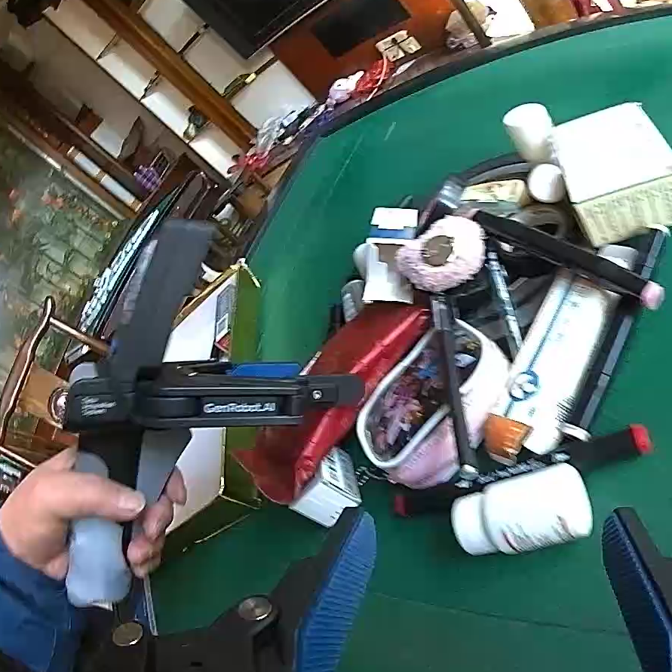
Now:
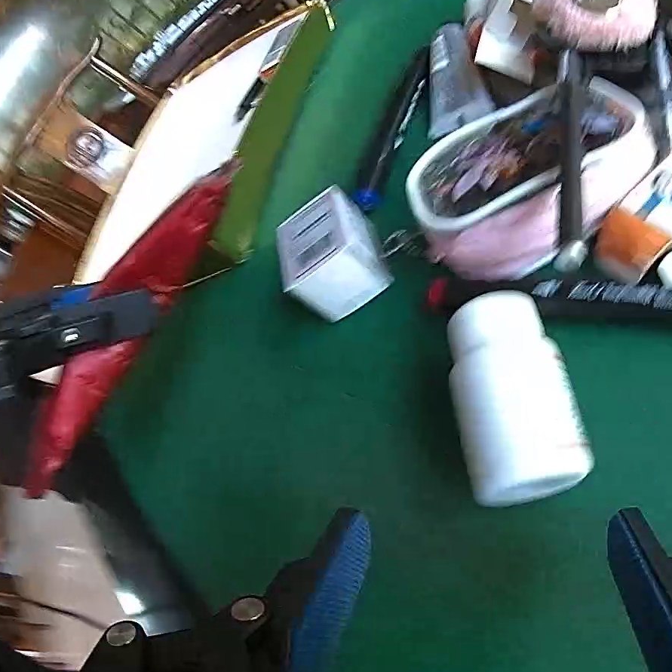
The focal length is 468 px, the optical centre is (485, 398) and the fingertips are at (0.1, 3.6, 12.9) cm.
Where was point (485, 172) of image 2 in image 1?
[403, 417]
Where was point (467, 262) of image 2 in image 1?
[412, 479]
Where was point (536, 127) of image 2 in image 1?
[426, 372]
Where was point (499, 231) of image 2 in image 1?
[424, 456]
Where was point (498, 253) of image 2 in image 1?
[428, 468]
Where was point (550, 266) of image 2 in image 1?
[460, 472]
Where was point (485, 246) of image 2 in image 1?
[418, 466]
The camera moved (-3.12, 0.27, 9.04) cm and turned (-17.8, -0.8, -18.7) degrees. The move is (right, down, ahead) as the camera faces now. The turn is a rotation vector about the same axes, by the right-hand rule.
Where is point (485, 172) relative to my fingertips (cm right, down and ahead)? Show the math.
Match in image 1: (403, 417)
Lens distortion: too large to triangulate
Depth ≈ 15.7 cm
Right of the camera ≈ 0.0 cm
Down from the camera ≈ -8.3 cm
From the fingertips = (right, down, depth) - fingertips = (0.0, -8.3, 15.7) - (0.1, 3.6, 12.9) = (-0.1, -11.9, 2.8) cm
Between the fingers? no
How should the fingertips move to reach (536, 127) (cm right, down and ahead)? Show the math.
Match in image 1: (426, 372)
Lens distortion: too large to triangulate
Depth ≈ 15.8 cm
Right of the camera ≈ 2.0 cm
Down from the camera ≈ -10.5 cm
From the fingertips = (right, down, depth) - fingertips = (2.0, -10.5, 15.8) - (0.1, 3.6, 12.9) = (1.9, -14.1, 2.9) cm
Between the fingers? no
